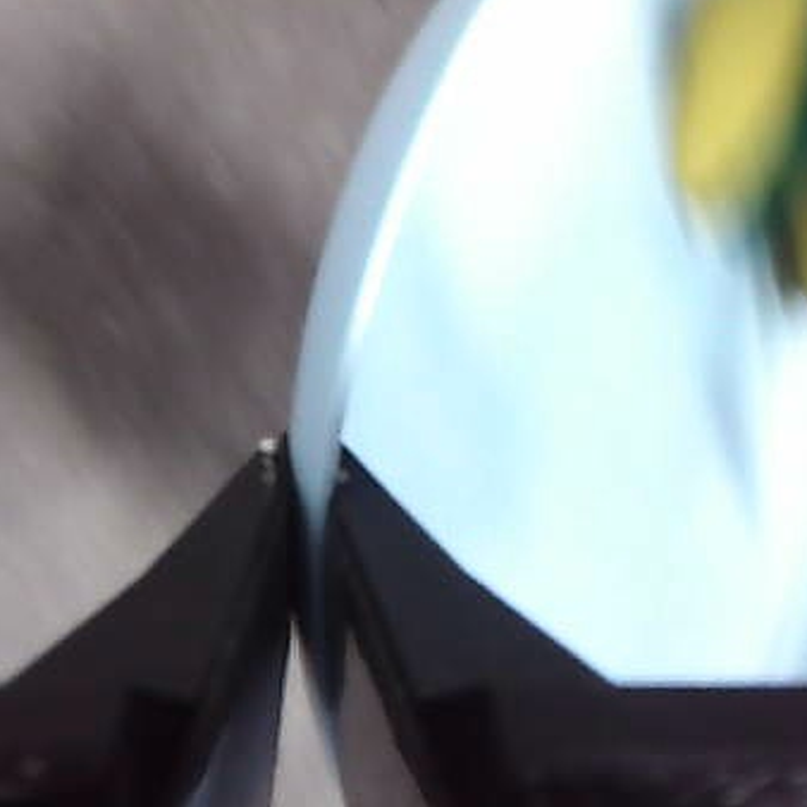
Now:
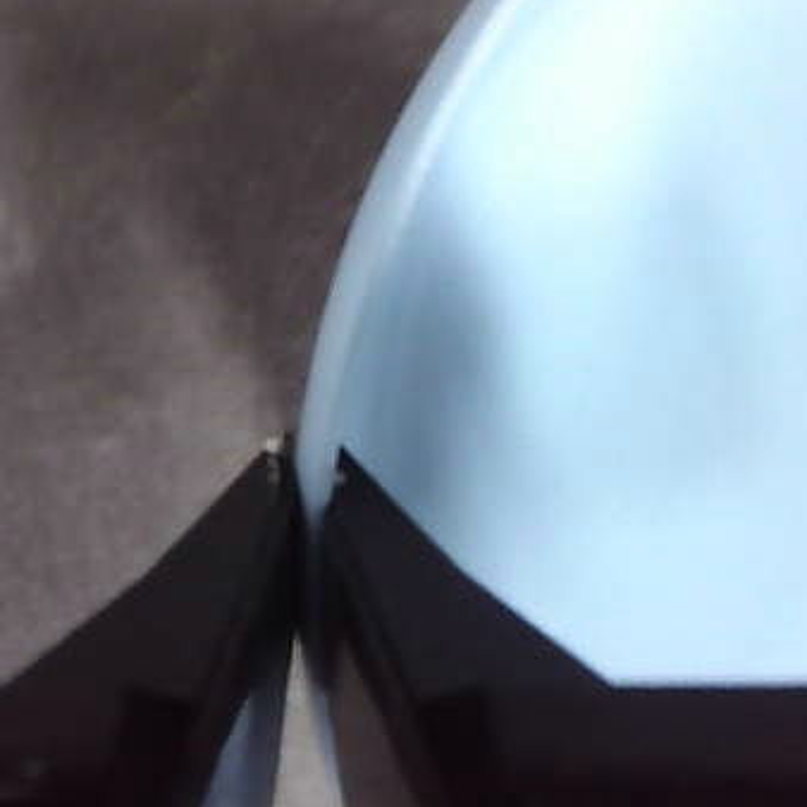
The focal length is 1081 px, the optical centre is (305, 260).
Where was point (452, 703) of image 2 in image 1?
on the gripper
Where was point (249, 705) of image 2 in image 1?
on the gripper
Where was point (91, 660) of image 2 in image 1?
on the gripper
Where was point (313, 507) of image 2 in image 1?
on the gripper
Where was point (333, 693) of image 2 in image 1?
on the gripper
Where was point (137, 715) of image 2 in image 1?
on the gripper
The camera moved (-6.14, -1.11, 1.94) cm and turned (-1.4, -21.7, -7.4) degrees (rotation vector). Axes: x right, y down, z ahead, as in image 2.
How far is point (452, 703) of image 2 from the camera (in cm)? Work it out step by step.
In image 1: it moves with the camera, so can't triangulate
Depth by eye ≈ 6.6 cm
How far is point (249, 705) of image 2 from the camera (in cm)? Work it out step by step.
In image 1: it moves with the camera, so can't triangulate
Depth by eye ≈ 9.6 cm
